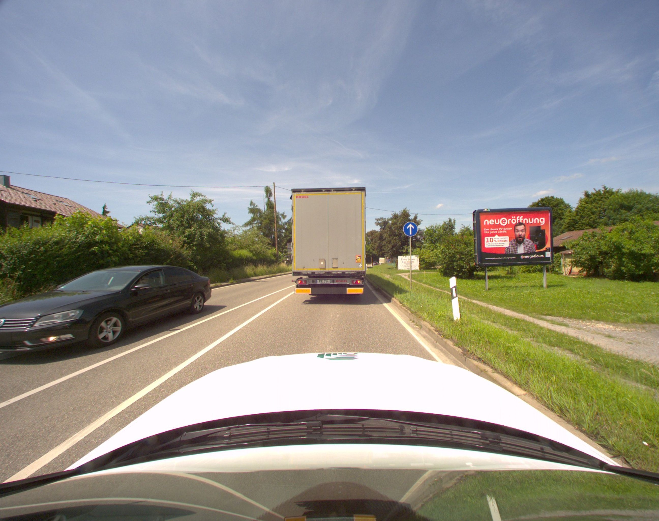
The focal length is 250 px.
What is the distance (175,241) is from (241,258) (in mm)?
7041

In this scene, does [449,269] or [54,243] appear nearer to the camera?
[54,243]

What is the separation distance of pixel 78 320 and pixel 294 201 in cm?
608

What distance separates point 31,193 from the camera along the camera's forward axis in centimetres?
2679

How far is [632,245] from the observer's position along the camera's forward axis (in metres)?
12.8

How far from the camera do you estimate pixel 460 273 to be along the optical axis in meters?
18.1

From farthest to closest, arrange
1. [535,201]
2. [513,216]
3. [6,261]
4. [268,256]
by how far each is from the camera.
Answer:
1. [535,201]
2. [268,256]
3. [513,216]
4. [6,261]

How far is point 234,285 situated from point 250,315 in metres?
9.23

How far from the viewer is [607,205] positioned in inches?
1410

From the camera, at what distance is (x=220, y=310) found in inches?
301

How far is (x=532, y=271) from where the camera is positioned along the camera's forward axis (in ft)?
69.9

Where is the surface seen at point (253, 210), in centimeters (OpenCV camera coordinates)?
(-1340, -799, 4101)

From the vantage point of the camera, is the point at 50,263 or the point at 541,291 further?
the point at 541,291

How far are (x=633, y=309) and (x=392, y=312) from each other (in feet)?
25.7

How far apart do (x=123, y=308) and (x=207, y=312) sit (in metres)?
2.57

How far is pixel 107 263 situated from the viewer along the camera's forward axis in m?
9.79

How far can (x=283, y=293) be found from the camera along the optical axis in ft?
38.4

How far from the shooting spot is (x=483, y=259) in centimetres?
1230

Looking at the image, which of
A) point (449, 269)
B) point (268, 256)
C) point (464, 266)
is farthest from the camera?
point (268, 256)

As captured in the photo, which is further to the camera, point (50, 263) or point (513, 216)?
point (513, 216)

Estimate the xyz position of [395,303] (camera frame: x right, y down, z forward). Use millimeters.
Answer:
(2040, 1451, 8239)

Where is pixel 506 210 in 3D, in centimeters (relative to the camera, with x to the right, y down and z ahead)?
(856, -238, 1224)

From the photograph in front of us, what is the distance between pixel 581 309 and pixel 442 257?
11586 millimetres
